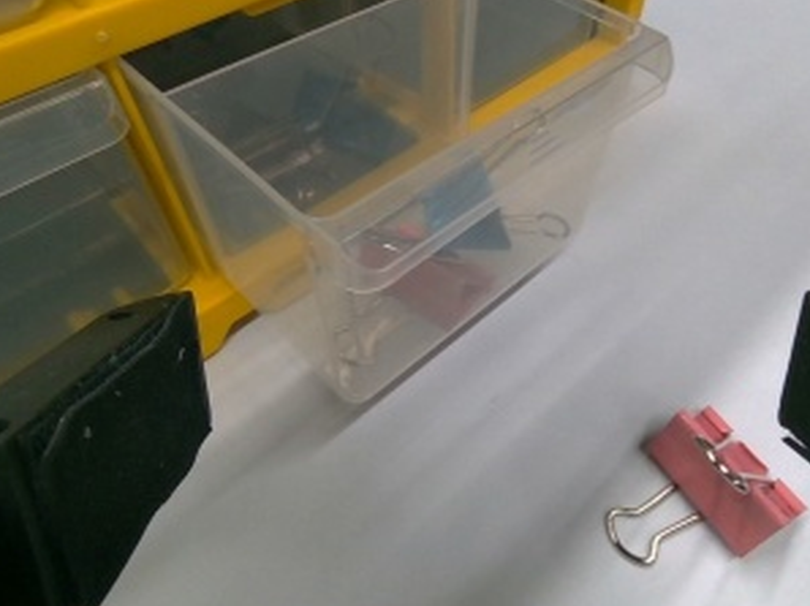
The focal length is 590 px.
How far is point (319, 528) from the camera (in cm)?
18.0
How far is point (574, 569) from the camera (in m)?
0.174
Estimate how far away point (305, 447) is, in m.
0.196
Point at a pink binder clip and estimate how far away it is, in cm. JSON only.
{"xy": [748, 506], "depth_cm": 16.9}
